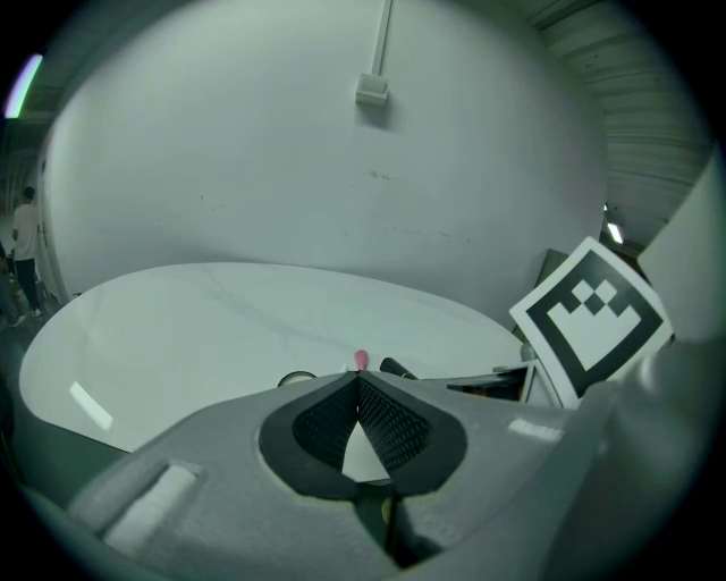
From the viewpoint of this photo, the surface at (416, 369) is 24 cm away.
As for the surface at (268, 163) and the surface at (484, 283), the farther away is the surface at (484, 283).
The surface at (202, 253) appears at a camera distance of 48 cm.
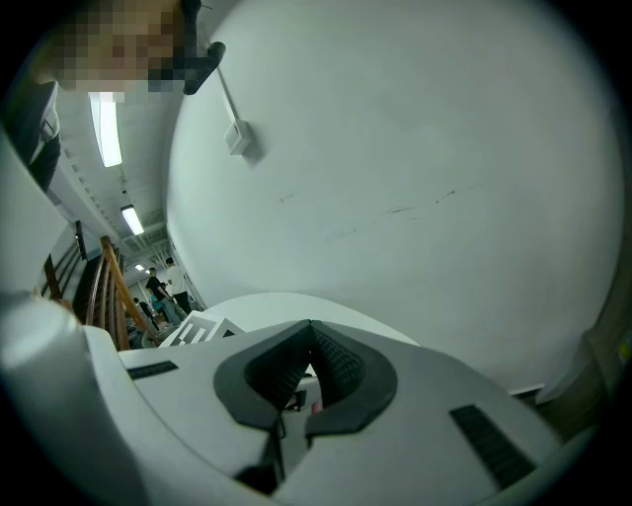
From the viewpoint of this photo, the surface at (343, 229) is 36 cm away.
As for the surface at (424, 193) and the surface at (237, 120), the farther away is the surface at (237, 120).
The surface at (417, 303) appears at a camera distance of 31 cm.
